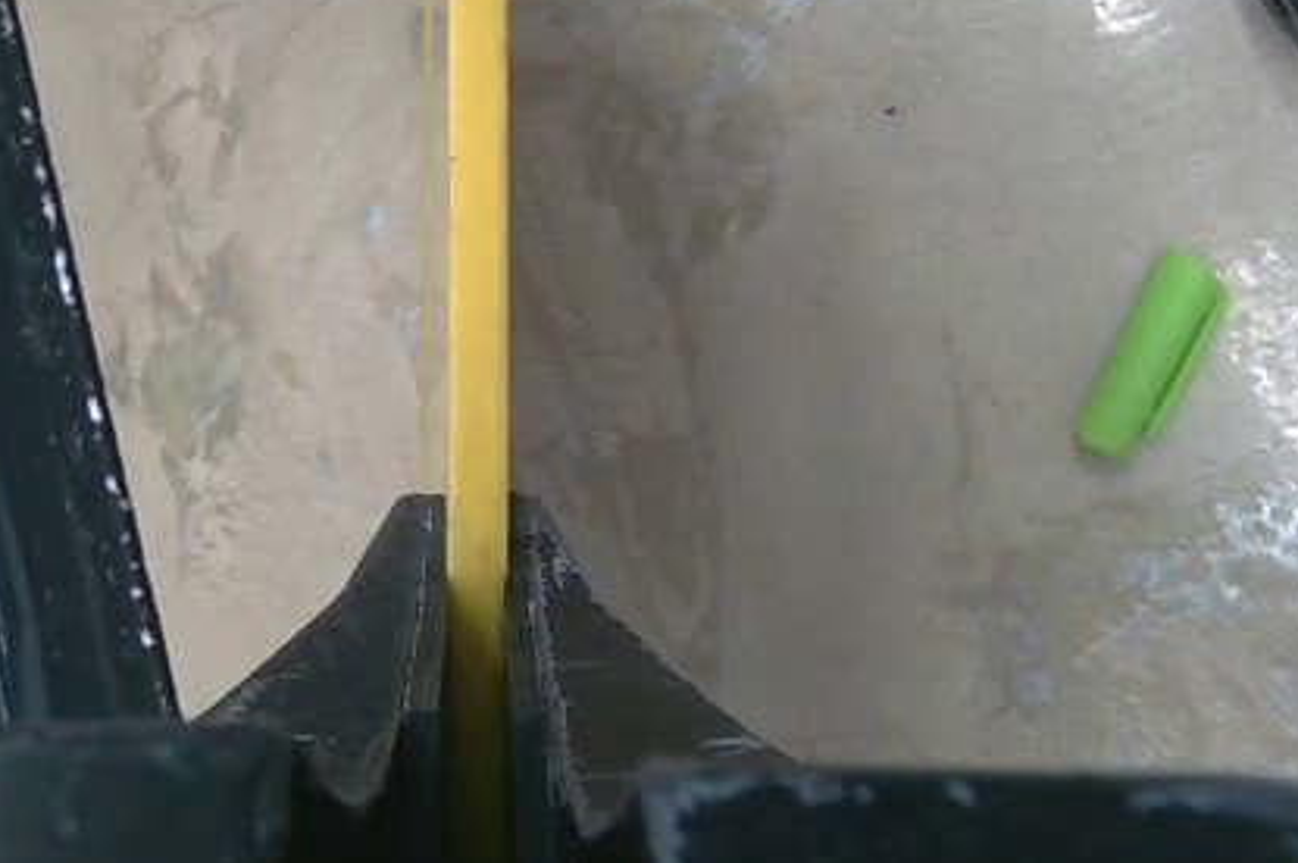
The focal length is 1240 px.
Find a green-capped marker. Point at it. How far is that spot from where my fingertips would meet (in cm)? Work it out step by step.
Where the fingertips would meet: at (479, 524), depth ≈ 14.9 cm
Green-capped marker: at (1158, 354), depth ≈ 23.9 cm
Forward = object depth - fingertip depth = 23.9 - 14.9 = 9.0 cm
Right of the fingertips ≈ 13.2 cm
Down from the fingertips ≈ -2.2 cm
Distance = sqrt(forward^2 + right^2 + down^2) = sqrt(9.0^2 + 13.2^2 + (-2.2)^2) = 16.1 cm
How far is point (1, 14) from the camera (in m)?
0.41
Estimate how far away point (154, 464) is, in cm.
36.8
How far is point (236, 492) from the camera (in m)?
0.35
